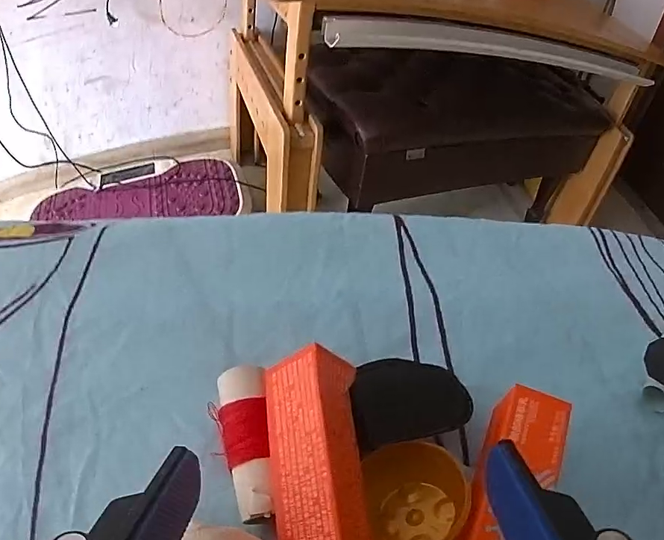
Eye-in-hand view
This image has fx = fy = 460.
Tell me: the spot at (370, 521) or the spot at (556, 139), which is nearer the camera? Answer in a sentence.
It's the spot at (370, 521).

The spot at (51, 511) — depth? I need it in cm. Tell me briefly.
12.8 centimetres from the camera.

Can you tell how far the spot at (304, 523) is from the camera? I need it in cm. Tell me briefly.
Around 10.9 centimetres.

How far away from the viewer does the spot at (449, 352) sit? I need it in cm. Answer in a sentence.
I'd say 19.3 centimetres.

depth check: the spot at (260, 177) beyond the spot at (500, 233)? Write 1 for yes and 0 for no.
1

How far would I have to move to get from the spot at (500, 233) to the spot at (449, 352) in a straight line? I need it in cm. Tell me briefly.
Estimated: 9.2 centimetres.

